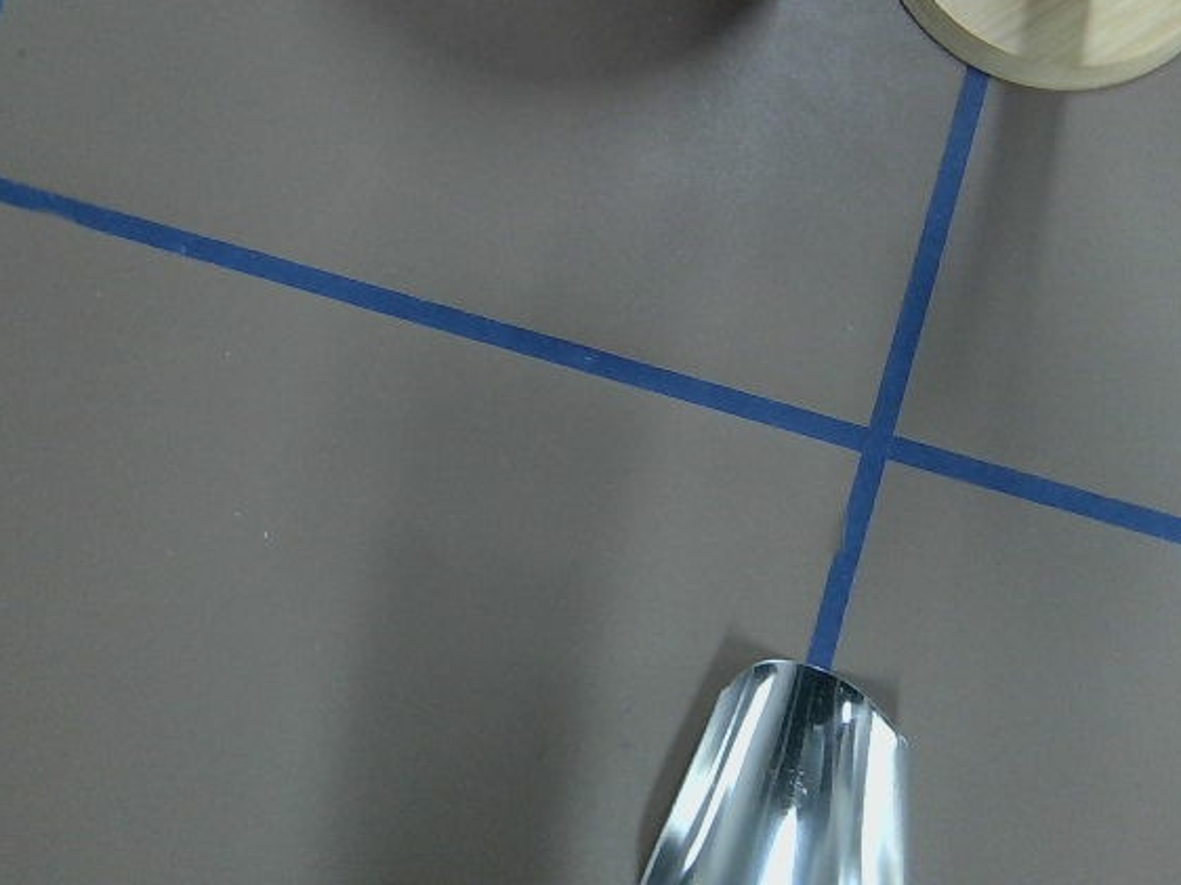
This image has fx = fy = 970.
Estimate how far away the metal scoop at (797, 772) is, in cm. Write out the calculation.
Physical size ≈ 7.9 cm
Edges: (688, 772), (904, 772)
Size in pixels = 904 - 688 = 216 px
Distance from the camera = focal length × physical size / size in pixels = 970 × 7.9 / 216 = 35.5 cm
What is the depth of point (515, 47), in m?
0.399
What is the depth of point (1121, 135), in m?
0.393
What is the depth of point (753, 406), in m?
0.382
